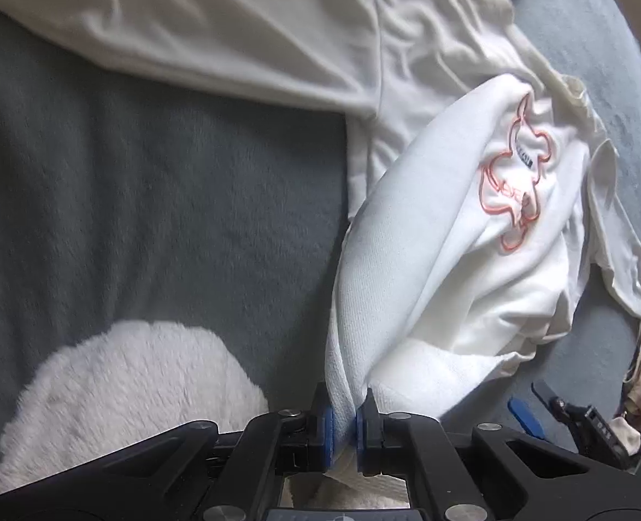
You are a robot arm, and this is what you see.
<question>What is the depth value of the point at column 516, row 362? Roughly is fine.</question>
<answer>Depth: 41 centimetres.</answer>
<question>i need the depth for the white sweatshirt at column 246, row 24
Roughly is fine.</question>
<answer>25 centimetres from the camera.</answer>
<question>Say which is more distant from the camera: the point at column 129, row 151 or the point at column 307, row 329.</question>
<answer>I think the point at column 307, row 329.</answer>
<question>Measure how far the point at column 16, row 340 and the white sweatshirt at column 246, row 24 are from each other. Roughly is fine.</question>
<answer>Straight line: 27 centimetres.</answer>
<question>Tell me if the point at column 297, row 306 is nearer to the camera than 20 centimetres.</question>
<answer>No</answer>
